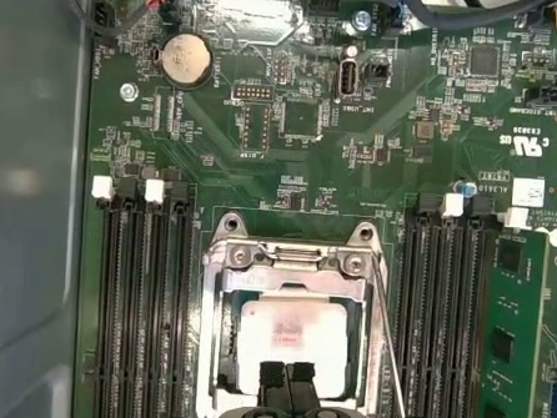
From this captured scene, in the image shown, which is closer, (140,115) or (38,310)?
(38,310)

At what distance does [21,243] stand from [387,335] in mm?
143

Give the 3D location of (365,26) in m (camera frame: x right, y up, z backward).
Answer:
(0.036, 0.075, -0.203)

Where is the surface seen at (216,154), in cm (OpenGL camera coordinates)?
(-2.6, 2.3, -20.4)

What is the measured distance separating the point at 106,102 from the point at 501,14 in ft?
0.536

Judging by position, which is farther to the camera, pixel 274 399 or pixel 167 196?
pixel 167 196

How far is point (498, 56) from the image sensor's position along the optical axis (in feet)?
0.672

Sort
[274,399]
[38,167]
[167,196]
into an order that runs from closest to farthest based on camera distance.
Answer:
1. [274,399]
2. [38,167]
3. [167,196]

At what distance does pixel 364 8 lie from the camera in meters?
0.203

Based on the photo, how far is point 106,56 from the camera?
0.201m

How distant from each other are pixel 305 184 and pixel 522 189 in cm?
9.0

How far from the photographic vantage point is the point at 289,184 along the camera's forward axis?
0.206m

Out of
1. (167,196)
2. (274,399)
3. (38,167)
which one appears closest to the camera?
(274,399)

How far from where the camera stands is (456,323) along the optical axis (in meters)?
0.208

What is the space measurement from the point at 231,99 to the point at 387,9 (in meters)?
0.074

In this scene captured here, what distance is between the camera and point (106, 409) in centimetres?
20.8

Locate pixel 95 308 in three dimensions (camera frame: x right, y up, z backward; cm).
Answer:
(-7.7, -4.2, -20.6)

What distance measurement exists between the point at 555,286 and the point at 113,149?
193 mm

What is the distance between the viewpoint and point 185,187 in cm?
19.0

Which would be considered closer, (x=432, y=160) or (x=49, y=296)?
(x=49, y=296)

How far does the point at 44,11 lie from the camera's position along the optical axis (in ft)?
0.527

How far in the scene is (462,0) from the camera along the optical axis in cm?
21.4

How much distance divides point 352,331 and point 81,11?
0.161 m
